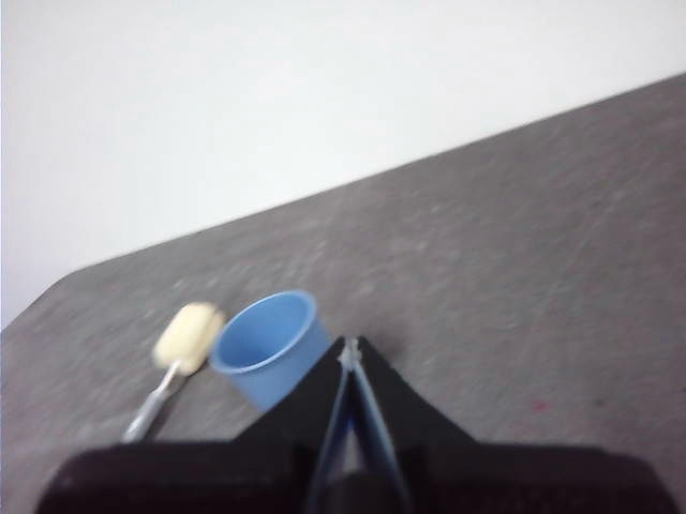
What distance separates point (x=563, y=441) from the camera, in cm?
30.6 cm
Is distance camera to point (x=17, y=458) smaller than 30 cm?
No
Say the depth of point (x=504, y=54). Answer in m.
0.665 m
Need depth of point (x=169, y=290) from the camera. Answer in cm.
74.4 cm
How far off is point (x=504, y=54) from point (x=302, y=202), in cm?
38.4 cm
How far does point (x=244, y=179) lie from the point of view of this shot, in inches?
32.7 in
